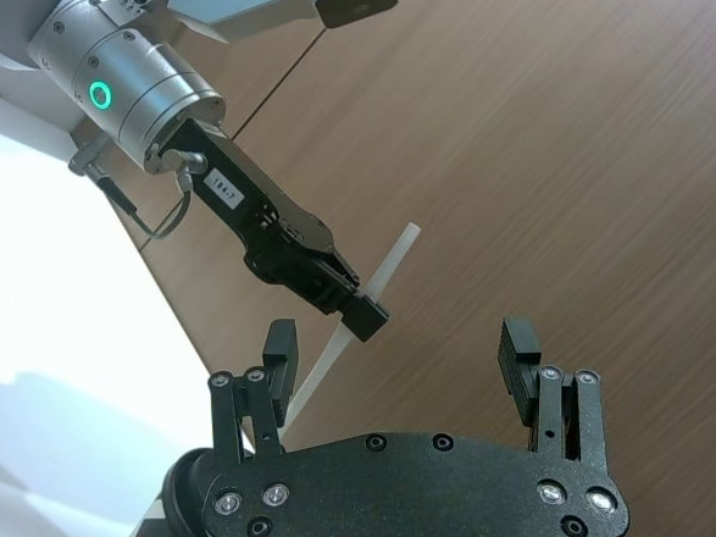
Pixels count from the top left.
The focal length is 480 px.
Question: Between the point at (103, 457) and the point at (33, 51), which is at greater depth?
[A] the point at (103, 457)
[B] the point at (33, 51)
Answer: A

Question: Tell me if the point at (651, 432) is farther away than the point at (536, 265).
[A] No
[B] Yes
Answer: A

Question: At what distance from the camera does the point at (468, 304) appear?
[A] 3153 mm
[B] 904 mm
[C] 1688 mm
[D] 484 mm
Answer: D

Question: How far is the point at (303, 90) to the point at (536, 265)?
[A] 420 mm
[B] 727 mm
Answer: A

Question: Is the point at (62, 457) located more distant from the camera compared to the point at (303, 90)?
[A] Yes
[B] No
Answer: B

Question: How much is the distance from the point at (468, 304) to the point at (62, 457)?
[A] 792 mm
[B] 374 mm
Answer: B

